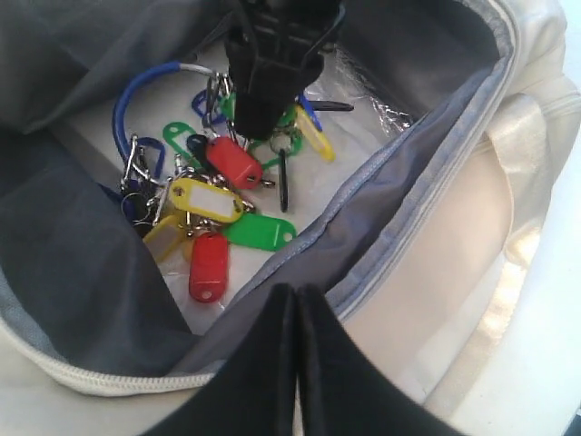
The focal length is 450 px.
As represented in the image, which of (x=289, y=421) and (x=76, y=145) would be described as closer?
(x=289, y=421)

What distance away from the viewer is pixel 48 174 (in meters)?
0.246

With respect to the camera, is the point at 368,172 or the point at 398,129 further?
the point at 398,129

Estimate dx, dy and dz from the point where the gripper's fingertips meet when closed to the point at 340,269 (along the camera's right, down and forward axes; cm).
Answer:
(2.2, 0.1, 8.5)

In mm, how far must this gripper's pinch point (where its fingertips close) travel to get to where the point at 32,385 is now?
90

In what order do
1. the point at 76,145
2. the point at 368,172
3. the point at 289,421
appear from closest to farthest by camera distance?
the point at 289,421 → the point at 368,172 → the point at 76,145

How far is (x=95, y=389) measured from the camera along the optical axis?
0.459 feet

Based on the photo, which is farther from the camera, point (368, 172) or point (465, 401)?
point (465, 401)

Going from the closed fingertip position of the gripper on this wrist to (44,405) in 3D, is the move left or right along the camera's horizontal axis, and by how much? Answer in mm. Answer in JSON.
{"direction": "left", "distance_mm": 77}

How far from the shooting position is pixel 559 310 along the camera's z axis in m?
0.356

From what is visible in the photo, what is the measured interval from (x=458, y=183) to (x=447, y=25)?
0.400 feet

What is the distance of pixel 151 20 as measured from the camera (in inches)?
11.76

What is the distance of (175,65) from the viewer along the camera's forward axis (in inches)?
13.07

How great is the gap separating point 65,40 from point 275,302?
23.7cm

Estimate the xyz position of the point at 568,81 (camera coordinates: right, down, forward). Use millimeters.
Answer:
(177, -74, 287)

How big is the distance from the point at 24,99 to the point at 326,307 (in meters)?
0.230

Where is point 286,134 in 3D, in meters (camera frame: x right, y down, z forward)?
(-0.002, -0.049, 0.347)

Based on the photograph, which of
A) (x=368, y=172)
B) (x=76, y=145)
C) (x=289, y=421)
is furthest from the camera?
(x=76, y=145)

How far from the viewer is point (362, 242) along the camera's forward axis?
0.713 feet

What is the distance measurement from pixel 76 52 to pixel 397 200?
0.208 metres

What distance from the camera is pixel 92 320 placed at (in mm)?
185

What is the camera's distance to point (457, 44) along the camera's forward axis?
32.0cm

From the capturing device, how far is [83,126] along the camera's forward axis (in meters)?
0.319

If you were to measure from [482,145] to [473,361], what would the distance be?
158 mm

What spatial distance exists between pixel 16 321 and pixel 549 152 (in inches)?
11.43

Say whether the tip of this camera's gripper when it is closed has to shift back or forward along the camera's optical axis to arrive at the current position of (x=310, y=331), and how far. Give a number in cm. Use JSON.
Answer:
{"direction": "back", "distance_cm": 2.9}

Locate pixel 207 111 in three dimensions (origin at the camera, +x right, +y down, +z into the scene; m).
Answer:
(-0.062, -0.066, 0.342)
